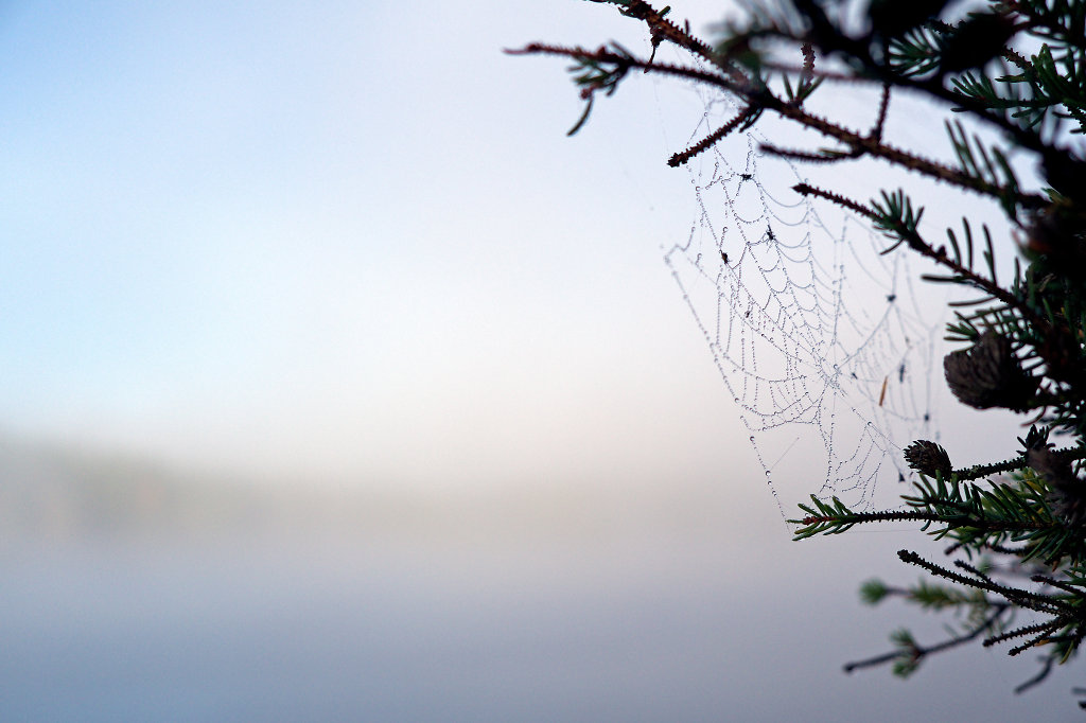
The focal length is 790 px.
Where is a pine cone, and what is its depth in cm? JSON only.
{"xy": [990, 374], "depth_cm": 20.7}
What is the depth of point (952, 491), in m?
0.253
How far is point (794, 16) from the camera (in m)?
0.161
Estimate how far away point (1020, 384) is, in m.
0.209
